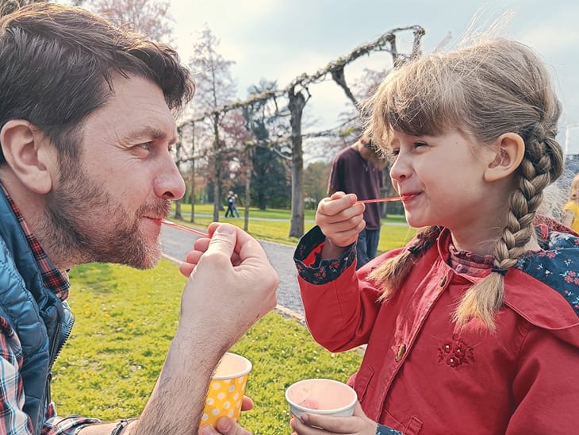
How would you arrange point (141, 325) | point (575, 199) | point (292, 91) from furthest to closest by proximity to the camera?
point (292, 91)
point (575, 199)
point (141, 325)

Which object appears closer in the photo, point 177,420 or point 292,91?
point 177,420

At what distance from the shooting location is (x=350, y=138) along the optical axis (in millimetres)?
24305

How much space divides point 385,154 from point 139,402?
3074mm

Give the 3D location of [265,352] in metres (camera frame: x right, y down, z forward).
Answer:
(-0.27, 1.49, 5.32)

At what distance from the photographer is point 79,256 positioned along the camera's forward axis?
1.74m

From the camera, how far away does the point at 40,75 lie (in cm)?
163

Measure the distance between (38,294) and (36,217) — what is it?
287 mm

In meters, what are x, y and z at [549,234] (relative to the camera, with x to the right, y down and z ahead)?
(0.90, 0.06, 1.74)

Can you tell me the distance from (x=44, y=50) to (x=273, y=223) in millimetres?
26566

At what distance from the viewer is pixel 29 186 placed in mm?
1557

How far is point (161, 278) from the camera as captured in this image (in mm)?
9710

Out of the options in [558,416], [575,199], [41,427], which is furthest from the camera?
[575,199]

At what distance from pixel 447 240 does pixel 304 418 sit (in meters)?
0.91

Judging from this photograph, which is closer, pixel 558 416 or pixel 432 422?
pixel 558 416

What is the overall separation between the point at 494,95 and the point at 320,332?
1.09 meters

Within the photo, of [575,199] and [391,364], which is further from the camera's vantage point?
[575,199]

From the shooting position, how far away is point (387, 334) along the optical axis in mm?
1880

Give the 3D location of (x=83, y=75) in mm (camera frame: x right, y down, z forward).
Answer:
(-702, -481, 1657)

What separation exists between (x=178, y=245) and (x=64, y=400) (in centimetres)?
1098

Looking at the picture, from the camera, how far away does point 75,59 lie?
1.67 m

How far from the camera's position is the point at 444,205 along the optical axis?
1.68 metres

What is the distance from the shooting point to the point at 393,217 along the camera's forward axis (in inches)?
1941
